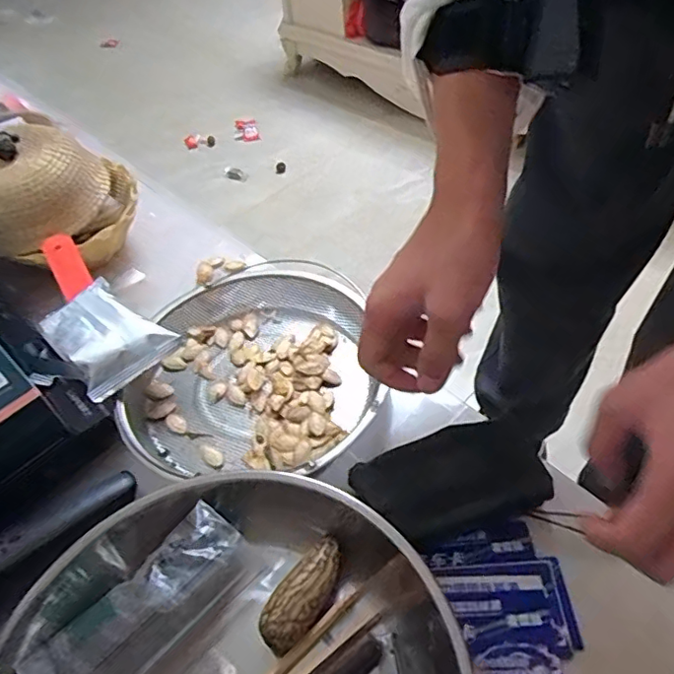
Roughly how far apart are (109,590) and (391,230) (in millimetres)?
1073

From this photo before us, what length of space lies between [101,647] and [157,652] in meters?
0.03

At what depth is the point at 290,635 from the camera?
0.32 metres

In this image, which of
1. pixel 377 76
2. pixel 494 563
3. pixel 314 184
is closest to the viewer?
pixel 494 563

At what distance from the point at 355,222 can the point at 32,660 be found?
1.11 meters

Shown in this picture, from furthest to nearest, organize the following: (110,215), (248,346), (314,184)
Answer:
(314,184)
(110,215)
(248,346)

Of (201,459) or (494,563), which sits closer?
(494,563)

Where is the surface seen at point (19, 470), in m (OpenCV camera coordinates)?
(-0.220, 0.093, 0.386)

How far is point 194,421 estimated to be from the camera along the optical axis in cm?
44.6

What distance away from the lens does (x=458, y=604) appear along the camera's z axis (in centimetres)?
33.9

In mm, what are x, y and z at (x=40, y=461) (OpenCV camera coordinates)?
(-209, 88, 394)

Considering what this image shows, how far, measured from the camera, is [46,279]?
54.8 cm

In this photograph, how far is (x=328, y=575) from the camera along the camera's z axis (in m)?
0.34

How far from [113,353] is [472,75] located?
31.4cm

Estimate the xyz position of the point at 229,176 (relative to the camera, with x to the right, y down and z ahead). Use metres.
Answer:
(-0.291, -0.432, 1.503)

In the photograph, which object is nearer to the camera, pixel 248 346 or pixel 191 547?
pixel 191 547

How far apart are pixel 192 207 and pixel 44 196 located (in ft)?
2.90

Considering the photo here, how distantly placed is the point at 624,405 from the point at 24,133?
56.4cm

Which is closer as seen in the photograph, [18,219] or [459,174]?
[459,174]

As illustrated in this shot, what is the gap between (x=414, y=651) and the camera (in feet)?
1.08

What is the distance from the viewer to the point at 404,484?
36.7 centimetres

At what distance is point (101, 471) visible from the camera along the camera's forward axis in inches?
15.86

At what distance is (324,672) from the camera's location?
1.034 ft
